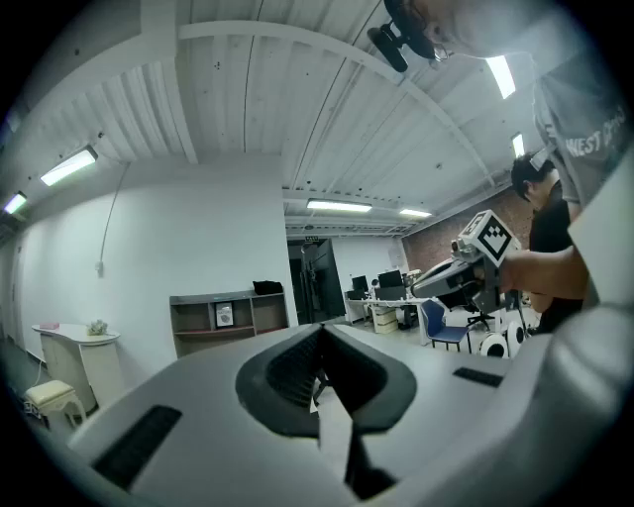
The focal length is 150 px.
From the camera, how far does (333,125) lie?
4.513ft

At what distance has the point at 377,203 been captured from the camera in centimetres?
297.8

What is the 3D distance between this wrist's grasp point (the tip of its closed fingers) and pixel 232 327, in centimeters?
123.6

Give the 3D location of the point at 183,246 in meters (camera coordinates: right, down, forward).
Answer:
(-1.187, -0.072, 1.036)

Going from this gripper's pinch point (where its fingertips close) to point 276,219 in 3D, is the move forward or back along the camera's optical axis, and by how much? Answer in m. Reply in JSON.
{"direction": "forward", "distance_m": 1.296}

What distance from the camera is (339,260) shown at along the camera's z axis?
391.3 cm

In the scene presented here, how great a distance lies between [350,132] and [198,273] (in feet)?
7.15

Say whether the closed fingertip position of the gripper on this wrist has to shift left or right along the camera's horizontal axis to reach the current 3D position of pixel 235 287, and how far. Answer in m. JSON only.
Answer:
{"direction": "left", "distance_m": 0.706}

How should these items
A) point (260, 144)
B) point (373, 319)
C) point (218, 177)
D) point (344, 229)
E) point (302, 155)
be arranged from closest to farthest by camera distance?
1. point (218, 177)
2. point (260, 144)
3. point (302, 155)
4. point (373, 319)
5. point (344, 229)

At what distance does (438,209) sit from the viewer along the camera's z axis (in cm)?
351.7

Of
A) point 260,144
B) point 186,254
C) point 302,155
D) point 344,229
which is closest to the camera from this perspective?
point 186,254

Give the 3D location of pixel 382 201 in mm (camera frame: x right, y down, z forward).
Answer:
(1397, -1170, 3042)

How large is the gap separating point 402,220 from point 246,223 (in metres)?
4.12

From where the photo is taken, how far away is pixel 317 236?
384.9 centimetres

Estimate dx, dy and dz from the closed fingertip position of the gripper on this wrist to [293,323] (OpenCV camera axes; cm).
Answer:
(-23.2, 54.6, 110.2)

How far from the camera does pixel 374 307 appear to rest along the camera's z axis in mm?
3065

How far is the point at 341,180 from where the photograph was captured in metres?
2.35

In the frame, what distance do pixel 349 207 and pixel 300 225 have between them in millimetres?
1450

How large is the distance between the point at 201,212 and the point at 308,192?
1.78 metres

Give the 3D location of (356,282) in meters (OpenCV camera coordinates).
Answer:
(0.963, 0.751, 3.820)

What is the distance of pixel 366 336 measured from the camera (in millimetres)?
90

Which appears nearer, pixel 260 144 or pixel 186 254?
pixel 186 254

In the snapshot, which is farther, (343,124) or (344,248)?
(344,248)

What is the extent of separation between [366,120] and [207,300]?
7.728 feet

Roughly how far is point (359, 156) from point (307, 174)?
81.2cm

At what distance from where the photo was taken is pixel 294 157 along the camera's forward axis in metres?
1.79

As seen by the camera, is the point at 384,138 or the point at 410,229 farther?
the point at 410,229
